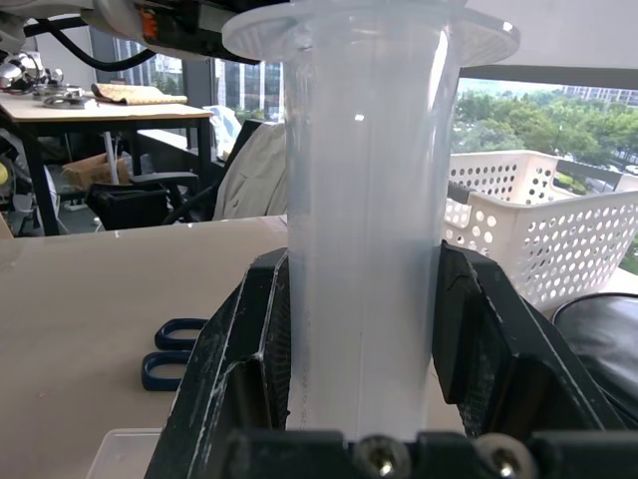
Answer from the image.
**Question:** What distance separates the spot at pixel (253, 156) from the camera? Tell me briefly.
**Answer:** Depth: 964 mm.

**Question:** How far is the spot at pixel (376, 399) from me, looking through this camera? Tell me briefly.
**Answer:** Somewhere near 88 mm.

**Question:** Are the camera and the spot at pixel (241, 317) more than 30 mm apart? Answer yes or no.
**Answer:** Yes.

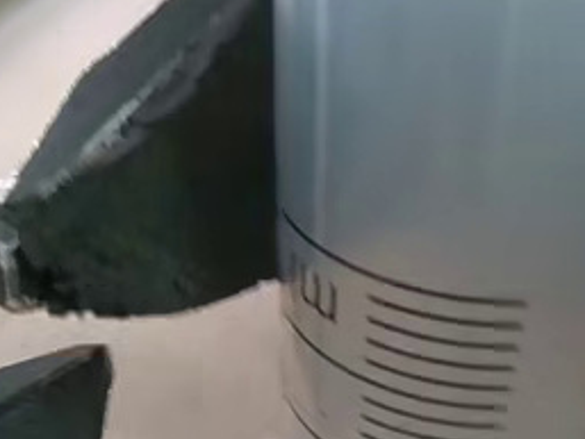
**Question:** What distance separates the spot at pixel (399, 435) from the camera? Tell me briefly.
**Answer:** Depth: 70 mm.

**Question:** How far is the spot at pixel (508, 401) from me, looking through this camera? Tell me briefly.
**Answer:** Somewhere near 67 mm.

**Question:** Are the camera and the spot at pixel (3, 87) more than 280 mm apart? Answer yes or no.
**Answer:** Yes.

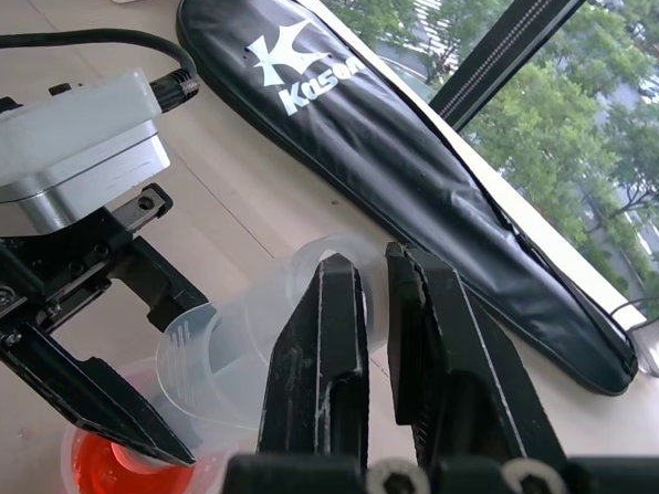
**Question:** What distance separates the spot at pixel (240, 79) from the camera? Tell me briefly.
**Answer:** Depth: 374 mm.

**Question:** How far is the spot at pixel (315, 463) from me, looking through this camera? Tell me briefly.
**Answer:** Somewhere near 52 mm.

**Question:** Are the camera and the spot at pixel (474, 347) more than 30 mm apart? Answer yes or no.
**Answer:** Yes.

